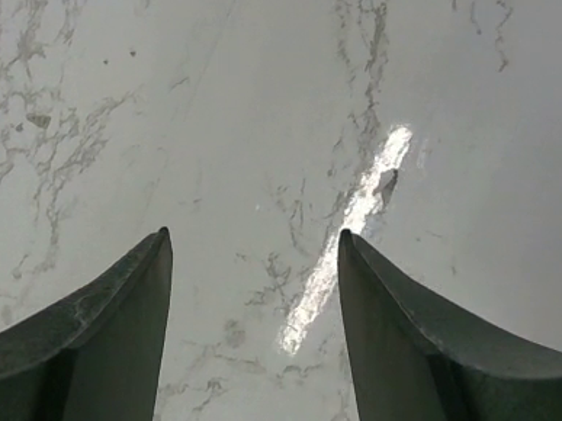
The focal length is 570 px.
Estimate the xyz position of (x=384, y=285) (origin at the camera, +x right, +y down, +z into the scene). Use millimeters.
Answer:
(19, 14, 108)

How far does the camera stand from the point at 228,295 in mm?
278

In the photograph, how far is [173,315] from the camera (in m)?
0.30

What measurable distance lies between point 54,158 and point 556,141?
0.923ft

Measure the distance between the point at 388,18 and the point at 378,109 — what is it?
0.122ft

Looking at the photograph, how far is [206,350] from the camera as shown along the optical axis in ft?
0.94

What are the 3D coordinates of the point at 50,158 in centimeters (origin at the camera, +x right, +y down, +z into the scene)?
(-14.5, -3.2, 35.0)

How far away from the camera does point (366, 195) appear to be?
0.777 ft

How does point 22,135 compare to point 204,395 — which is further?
point 22,135

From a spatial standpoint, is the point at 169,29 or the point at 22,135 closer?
the point at 169,29

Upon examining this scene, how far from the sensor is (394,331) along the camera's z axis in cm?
9.3

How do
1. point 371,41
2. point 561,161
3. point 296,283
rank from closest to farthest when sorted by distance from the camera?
point 561,161 < point 371,41 < point 296,283

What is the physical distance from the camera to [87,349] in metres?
0.08

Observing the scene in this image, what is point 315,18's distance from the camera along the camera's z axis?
0.804 ft

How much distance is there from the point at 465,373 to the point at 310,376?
0.651 ft

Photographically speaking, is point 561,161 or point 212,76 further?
point 212,76

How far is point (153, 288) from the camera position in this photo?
4.94 inches

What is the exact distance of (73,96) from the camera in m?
0.34

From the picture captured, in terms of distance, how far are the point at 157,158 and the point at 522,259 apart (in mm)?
184

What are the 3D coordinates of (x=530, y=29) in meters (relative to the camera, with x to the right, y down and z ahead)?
(0.089, -0.064, 0.200)

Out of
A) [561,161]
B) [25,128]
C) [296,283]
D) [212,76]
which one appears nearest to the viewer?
[561,161]

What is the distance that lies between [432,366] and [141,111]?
10.29 inches

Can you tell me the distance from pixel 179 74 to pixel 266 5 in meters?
0.06
